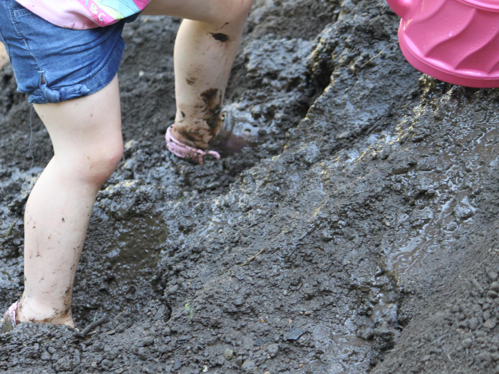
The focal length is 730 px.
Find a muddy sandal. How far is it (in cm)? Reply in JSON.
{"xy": [186, 149], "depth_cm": 106.7}
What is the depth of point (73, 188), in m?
0.807
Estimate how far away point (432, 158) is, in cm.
82.8
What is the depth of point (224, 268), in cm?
84.9
